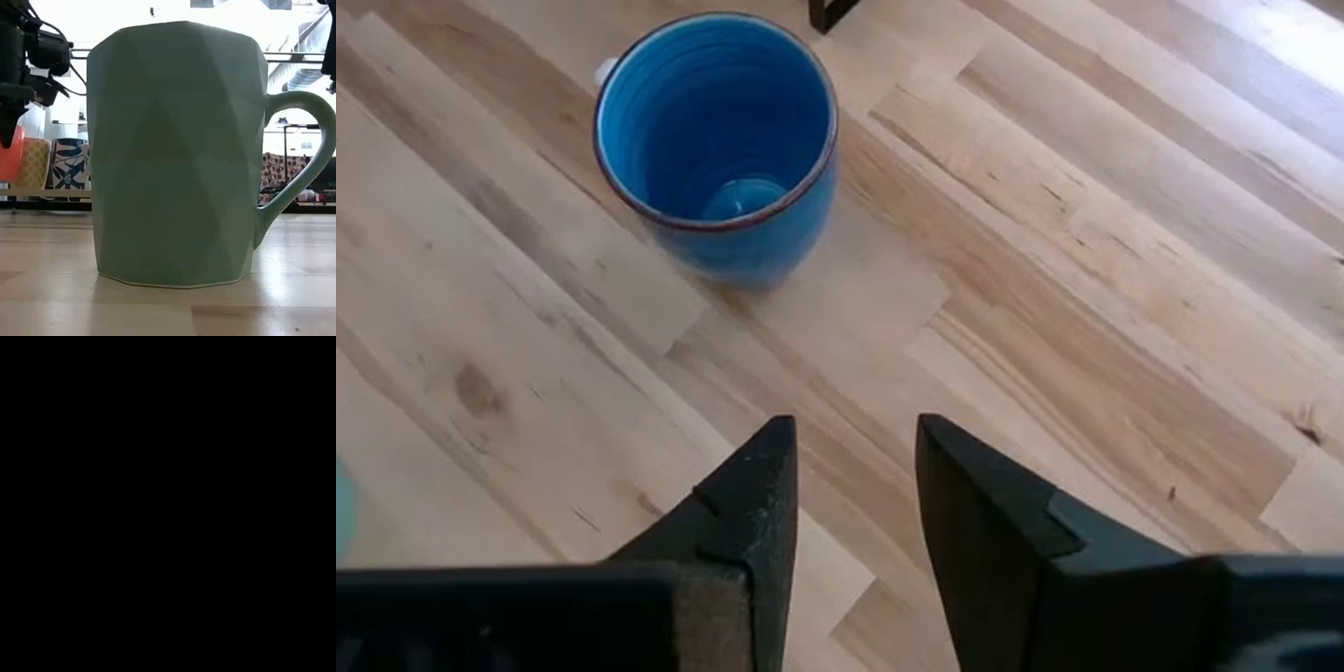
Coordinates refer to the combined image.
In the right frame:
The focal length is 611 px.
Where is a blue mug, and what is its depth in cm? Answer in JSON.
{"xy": [722, 138], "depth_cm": 27.9}
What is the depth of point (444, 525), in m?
0.286
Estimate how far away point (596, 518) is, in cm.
28.4
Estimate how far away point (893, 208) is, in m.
0.313
